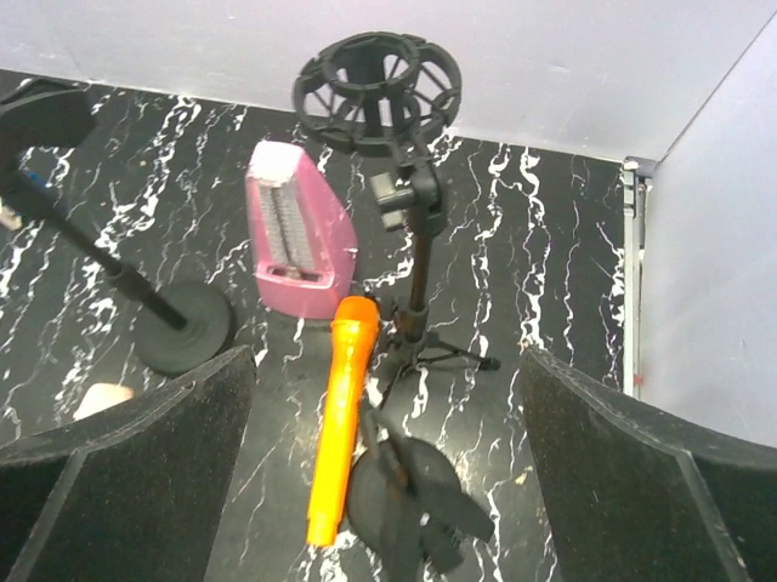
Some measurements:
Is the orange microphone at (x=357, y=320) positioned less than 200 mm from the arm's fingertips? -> no
